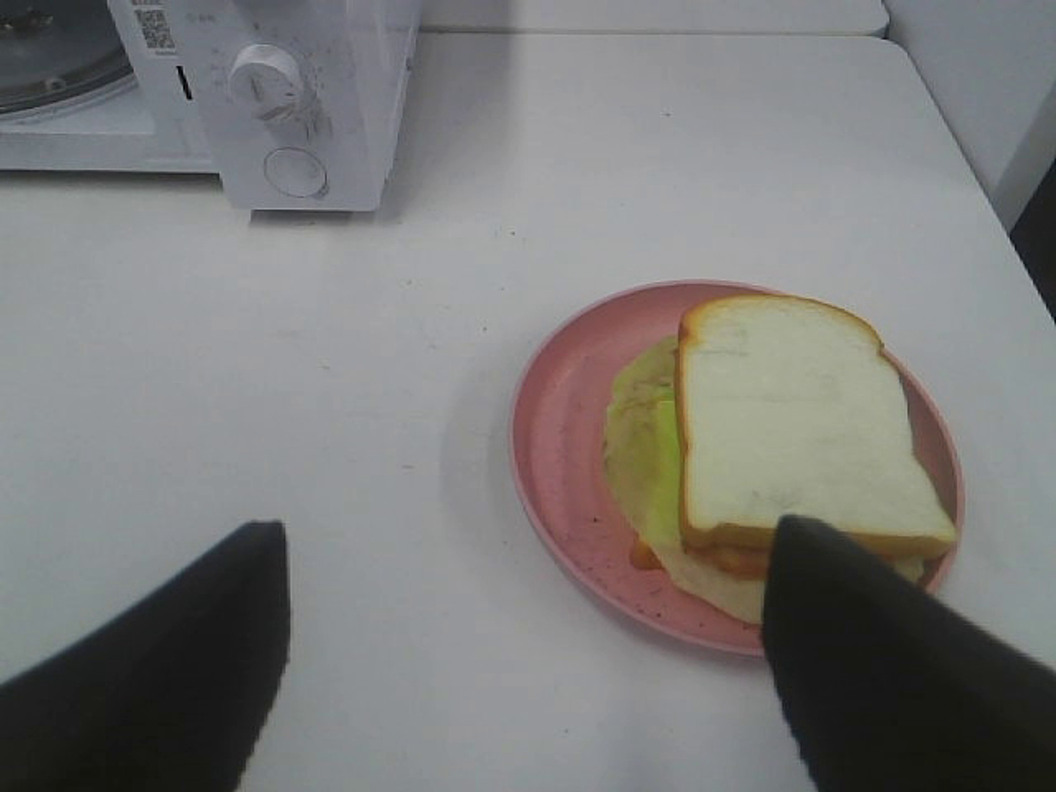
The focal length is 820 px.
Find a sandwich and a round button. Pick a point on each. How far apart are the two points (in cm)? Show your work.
Sandwich: pixel (768, 413), depth: about 37.5 cm
Round button: pixel (294, 172), depth: about 49.3 cm
Difference in the image plane: about 28.3 cm
Depth difference = 49.3 - 37.5 = 11.8 cm
Distance = sqrt(difference in the image plane^2 + depth difference^2) = sqrt(28.3^2 + 11.8^2) = 30.7 cm
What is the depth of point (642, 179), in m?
0.570
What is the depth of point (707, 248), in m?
0.525
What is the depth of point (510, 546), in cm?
38.8
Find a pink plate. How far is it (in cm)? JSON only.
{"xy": [566, 383], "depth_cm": 44.2}
